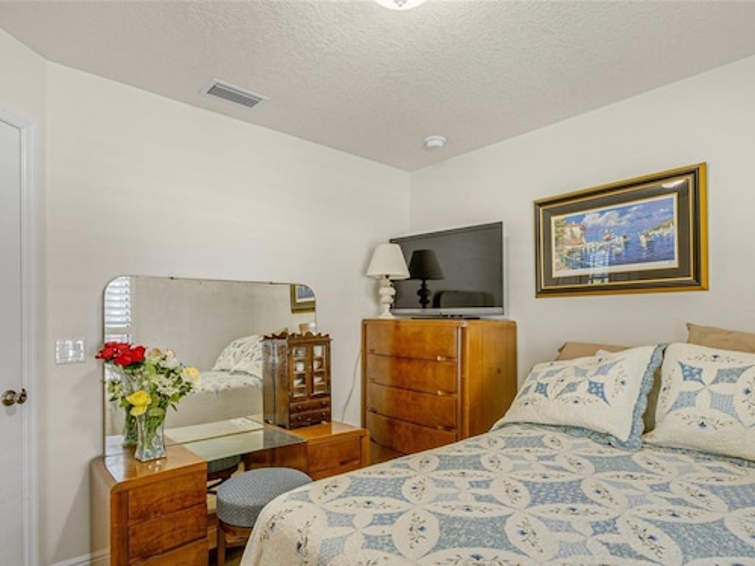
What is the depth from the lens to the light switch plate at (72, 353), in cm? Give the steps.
Opposite edges: (55, 351), (85, 351)
Real span across the view ≈ 15.0 cm
Span in the image = 85 - 55 = 30 px
Focal length ≈ 440 px
Distance = focal length × real span / span in the image = 440 × 15.0 / 30 = 220.0 cm
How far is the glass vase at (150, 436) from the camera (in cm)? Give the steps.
Opposite edges: (150, 410), (150, 461)
Real span across the view ≈ 24.4 cm
Span in the image = 461 - 410 = 51 px
Distance = focal length × real span / span in the image = 440 × 24.4 / 51 = 210.5 cm
